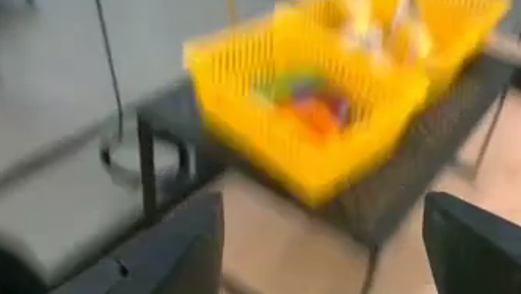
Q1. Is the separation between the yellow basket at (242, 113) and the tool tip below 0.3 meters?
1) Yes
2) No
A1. 1)

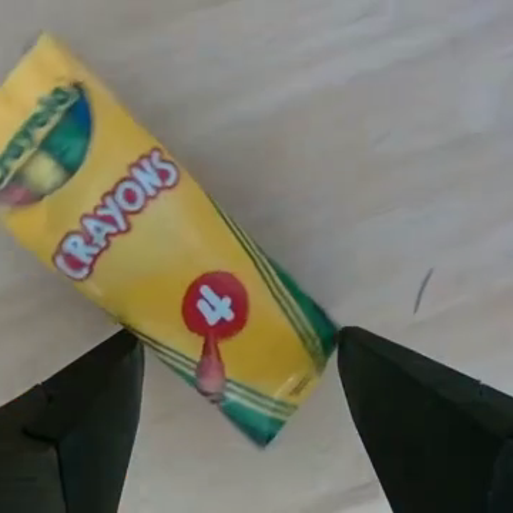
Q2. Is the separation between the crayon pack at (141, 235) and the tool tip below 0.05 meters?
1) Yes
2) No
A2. 1)

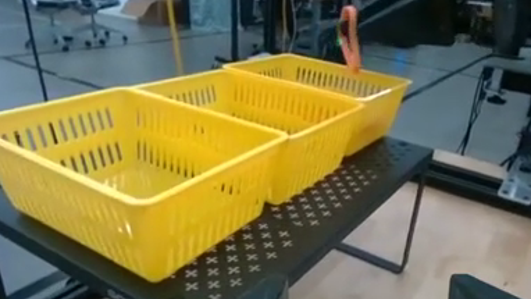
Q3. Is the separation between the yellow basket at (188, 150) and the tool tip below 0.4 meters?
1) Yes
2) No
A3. 1)

